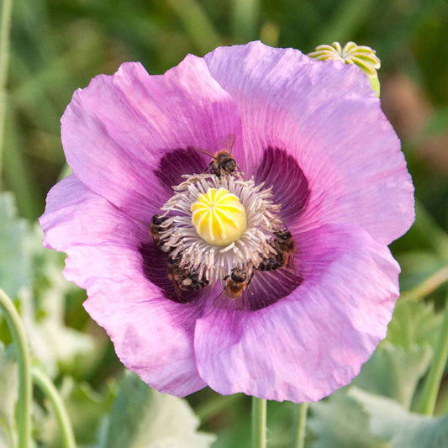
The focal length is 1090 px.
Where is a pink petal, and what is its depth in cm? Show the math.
Position in the image: (123, 286)
Edge pixels: (57, 185), (190, 392)
Size in pixels = √((190 - 57)² + (392 - 185)²) = 246 px
Actual size ≈ 6.1 cm
Distance from the camera = focal length · actual size / size in pixels = 1090 · 6.1 / 246 = 27.0 cm
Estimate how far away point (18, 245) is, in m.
0.357
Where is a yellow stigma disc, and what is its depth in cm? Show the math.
Position in the image: (218, 217)
Edge pixels: (205, 193), (233, 241)
Size in pixels = √((233 - 205)² + (241 - 193)²) = 56 px
Actual size ≈ 1.5 cm
Distance from the camera = focal length · actual size / size in pixels = 1090 · 1.5 / 56 = 29.2 cm
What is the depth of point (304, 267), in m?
0.291
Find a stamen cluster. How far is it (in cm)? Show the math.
Position in the image: (211, 253)
Edge pixels: (158, 235), (280, 219)
Size in pixels = √((280 - 158)² + (235 - 219)²) = 123 px
Actual size ≈ 3.5 cm
Distance from the camera = focal length · actual size / size in pixels = 1090 · 3.5 / 123 = 31.0 cm
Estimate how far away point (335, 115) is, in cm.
26.8
